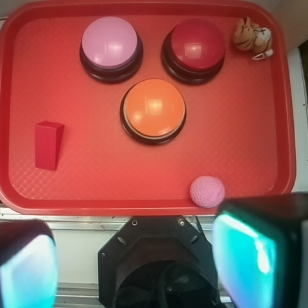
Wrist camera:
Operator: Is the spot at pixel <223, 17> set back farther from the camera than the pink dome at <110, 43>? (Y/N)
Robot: Y
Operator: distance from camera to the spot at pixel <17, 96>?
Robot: 29.0 cm
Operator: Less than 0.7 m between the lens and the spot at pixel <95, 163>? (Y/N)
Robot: Y
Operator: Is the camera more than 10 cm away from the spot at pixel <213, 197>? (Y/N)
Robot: Y
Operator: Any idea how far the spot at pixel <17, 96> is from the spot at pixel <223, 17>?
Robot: 33.8 cm
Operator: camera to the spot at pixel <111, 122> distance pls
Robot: 29.9 cm
